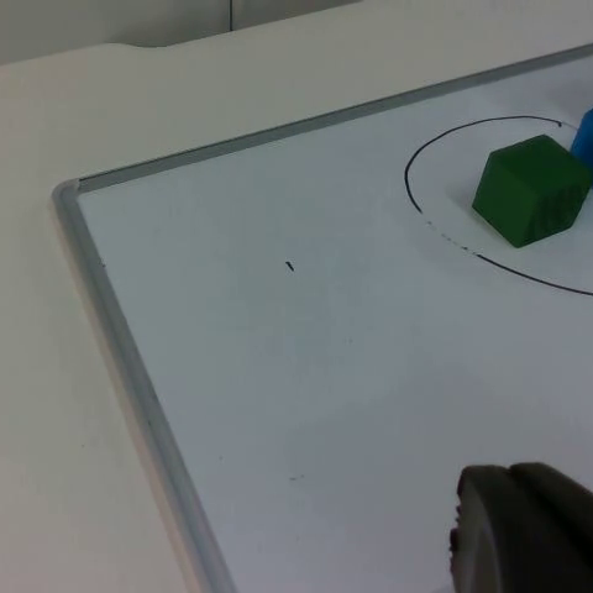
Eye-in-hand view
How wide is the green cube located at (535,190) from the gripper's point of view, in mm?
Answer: 78
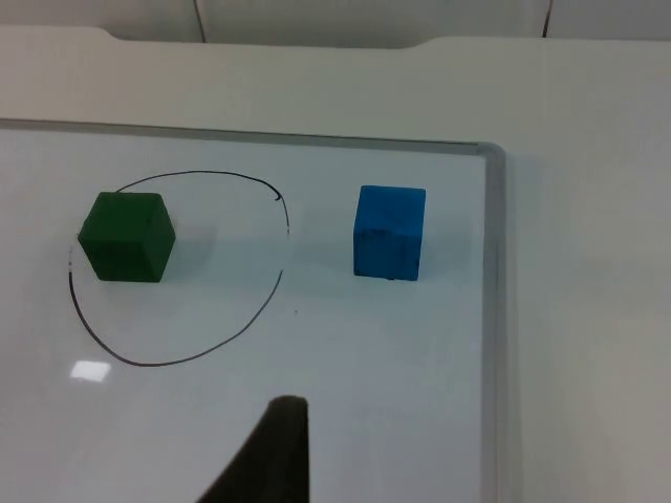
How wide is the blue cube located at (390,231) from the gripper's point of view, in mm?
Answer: 47
